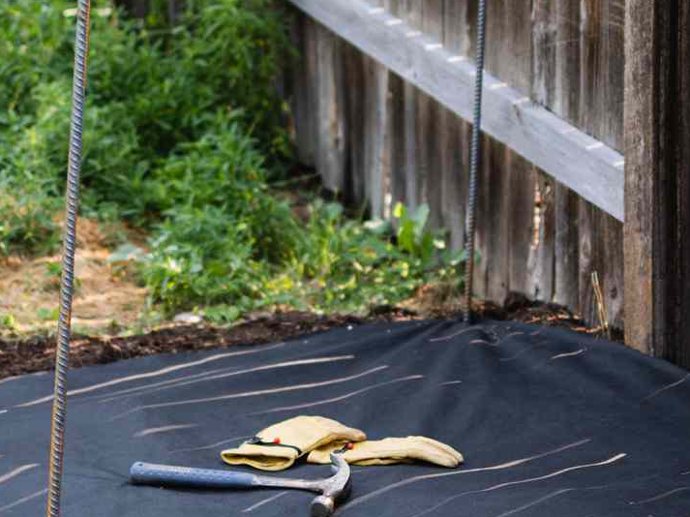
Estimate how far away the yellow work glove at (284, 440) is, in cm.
395.5
